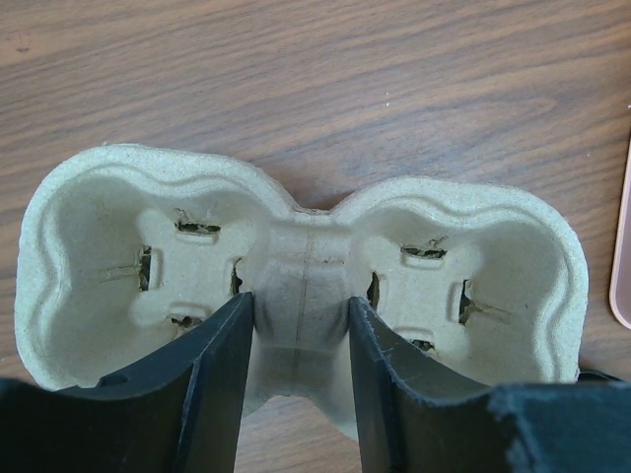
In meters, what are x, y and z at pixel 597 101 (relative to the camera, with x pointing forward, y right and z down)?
(0.209, 0.152, -0.076)

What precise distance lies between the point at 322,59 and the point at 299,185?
2.70 inches

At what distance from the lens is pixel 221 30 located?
0.666 ft

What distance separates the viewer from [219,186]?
0.146 m

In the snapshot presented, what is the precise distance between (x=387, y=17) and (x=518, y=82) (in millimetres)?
79

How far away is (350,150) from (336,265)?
3.43 inches

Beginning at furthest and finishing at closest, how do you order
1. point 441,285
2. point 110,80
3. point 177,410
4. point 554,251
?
1. point 110,80
2. point 441,285
3. point 554,251
4. point 177,410

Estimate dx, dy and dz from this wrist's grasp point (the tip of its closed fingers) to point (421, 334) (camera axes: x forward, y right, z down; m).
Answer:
(0.032, 0.055, 0.020)

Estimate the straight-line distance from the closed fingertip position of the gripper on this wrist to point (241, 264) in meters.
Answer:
0.042

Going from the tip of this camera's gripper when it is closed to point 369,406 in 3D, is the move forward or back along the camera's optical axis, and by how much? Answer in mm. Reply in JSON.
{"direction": "back", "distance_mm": 63}

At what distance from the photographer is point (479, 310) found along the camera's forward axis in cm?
17.4

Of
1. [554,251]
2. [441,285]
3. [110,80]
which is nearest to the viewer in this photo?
[554,251]

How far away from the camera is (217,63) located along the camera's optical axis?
0.670 feet

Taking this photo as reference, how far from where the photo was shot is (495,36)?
0.674 feet

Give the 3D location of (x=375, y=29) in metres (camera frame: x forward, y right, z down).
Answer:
(0.204, 0.029, -0.113)

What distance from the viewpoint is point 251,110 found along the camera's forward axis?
0.206 m

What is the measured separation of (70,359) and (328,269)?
107 millimetres

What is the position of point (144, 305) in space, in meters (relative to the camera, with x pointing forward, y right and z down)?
(0.176, -0.082, 0.031)

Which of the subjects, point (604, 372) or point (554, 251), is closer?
point (554, 251)

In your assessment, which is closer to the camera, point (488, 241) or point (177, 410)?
point (177, 410)

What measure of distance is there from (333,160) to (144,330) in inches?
4.98

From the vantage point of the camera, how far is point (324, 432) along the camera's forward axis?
0.221 m

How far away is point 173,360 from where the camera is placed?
0.084m

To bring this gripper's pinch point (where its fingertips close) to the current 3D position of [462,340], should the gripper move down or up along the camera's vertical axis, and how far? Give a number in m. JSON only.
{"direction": "down", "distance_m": 0.023}

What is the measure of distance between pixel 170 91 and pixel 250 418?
188 millimetres

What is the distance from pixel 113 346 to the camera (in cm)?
16.4

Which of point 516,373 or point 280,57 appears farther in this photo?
point 280,57
